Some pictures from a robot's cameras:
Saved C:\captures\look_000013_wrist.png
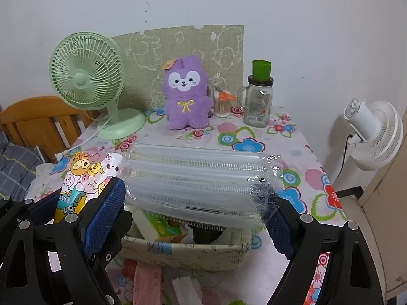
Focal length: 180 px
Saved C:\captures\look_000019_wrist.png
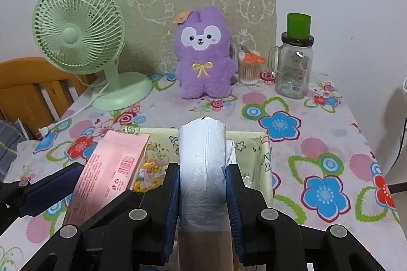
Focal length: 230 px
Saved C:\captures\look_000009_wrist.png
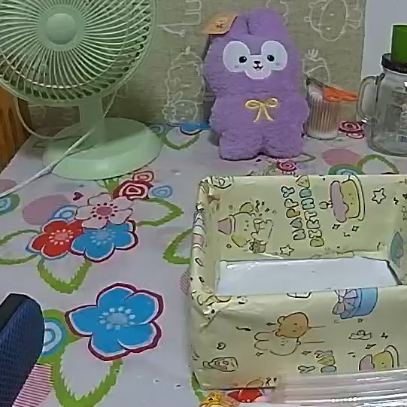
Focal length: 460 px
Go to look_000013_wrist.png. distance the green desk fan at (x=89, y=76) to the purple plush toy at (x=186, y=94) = 259 mm
